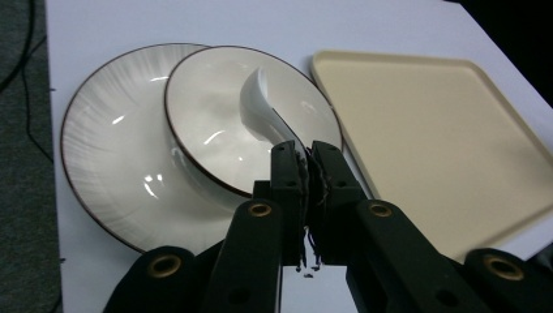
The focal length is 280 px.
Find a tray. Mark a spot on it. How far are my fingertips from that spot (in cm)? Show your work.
Where the fingertips would meet: at (300, 175), depth ≈ 11.4 cm
Tray: at (454, 159), depth ≈ 35.0 cm
Forward = object depth - fingertip depth = 35.0 - 11.4 = 23.6 cm
Right of the fingertips ≈ 21.1 cm
Down from the fingertips ≈ -0.4 cm
Straight-line distance = sqrt(forward^2 + right^2 + down^2) = sqrt(23.6^2 + 21.1^2 + (-0.4)^2) = 31.7 cm
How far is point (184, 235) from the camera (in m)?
0.183
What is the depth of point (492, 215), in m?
0.323
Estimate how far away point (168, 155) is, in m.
0.208
